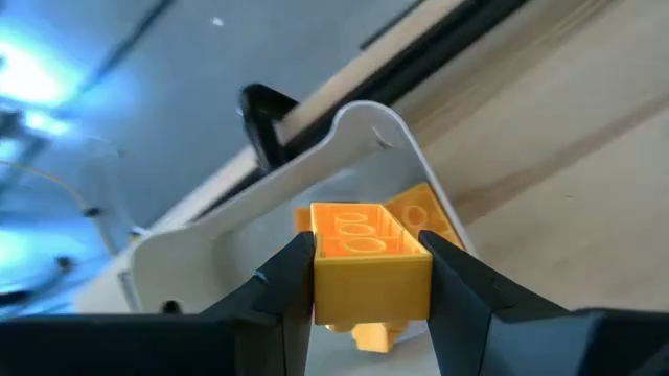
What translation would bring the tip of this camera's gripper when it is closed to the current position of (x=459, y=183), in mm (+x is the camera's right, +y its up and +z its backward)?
(70, 24, -113)

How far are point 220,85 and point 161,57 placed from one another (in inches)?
15.52

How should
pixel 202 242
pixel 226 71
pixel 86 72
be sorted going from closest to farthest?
pixel 202 242
pixel 226 71
pixel 86 72

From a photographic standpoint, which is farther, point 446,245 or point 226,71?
point 226,71

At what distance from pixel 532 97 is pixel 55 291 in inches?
94.09

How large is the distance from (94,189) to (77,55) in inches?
29.45

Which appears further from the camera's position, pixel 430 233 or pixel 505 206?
pixel 505 206

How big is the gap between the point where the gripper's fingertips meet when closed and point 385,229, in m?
0.009

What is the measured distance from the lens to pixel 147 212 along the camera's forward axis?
1.573m

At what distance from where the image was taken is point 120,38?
1688 mm

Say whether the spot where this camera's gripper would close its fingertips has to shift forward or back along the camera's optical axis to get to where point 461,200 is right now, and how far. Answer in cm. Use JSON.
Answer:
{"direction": "forward", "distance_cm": 11.2}

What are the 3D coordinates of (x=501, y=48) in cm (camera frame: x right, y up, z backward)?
(10.5, 9.1, -21.4)

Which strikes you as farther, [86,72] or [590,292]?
[86,72]

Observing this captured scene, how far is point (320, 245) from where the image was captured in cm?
9.5

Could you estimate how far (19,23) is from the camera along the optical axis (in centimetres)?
203.3

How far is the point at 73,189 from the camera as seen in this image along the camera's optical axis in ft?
5.885

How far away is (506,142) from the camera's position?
21.2cm

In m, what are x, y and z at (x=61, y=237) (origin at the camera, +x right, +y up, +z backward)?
(-1.503, -0.253, -1.823)

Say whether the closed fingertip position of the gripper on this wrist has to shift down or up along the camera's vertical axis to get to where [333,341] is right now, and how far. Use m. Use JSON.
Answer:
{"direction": "down", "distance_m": 0.091}

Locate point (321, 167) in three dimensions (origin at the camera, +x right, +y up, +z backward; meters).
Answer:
(-0.011, 0.016, -0.229)

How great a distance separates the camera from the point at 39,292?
1878 mm

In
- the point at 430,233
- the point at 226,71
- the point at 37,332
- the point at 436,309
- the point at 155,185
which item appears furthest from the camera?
the point at 155,185

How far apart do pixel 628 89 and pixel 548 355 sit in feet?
0.692

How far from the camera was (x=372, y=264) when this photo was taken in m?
0.086

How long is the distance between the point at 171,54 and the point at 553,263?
5.732 ft

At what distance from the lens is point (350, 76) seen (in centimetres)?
23.8

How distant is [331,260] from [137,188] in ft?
5.886
